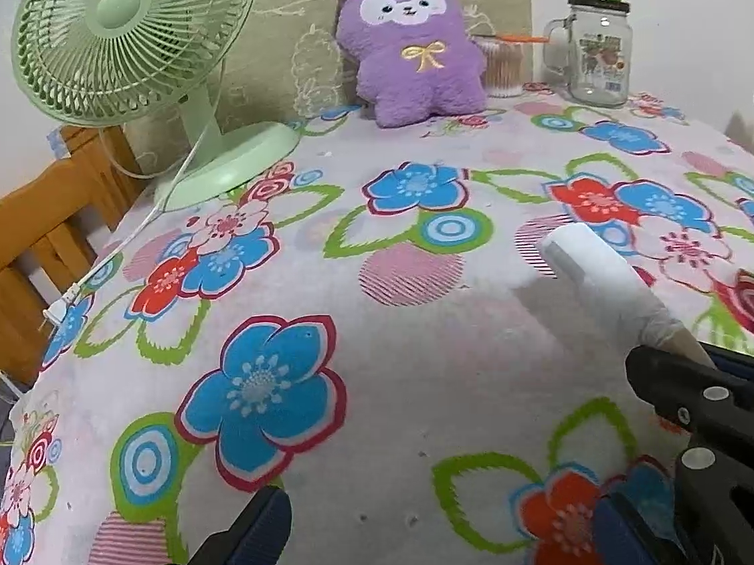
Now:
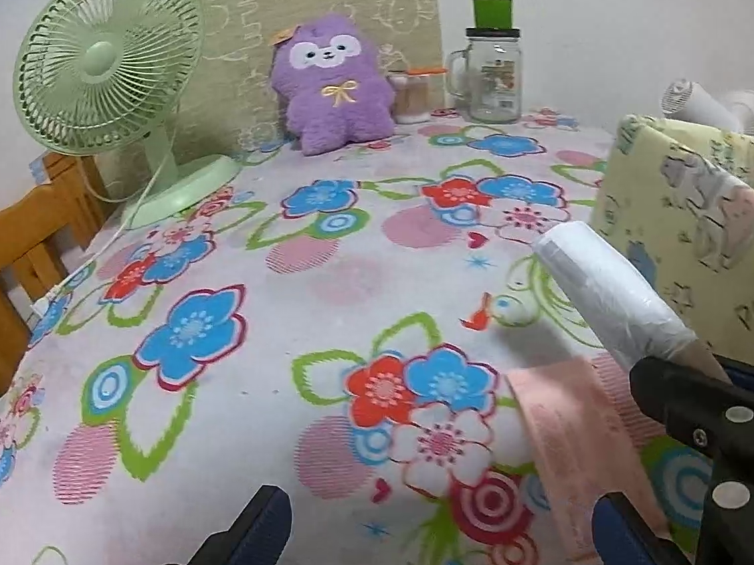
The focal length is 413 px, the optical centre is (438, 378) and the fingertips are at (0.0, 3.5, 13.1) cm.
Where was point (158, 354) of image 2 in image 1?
[214, 420]
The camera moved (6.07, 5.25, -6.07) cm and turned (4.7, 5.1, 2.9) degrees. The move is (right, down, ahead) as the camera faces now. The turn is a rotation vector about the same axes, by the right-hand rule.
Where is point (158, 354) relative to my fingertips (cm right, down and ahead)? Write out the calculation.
In image 1: (214, 420)
Lens distortion: too large to triangulate
Depth: about 21.4 cm
Right of the camera: about -17.4 cm
Down from the camera: about -1.5 cm
Offset = (right, down, depth) - fingertips = (-17.4, -1.5, 21.4) - (0.0, 3.5, 13.1) = (-17.4, -5.0, 8.3) cm
If I closed now, would that point be between the fingertips? no
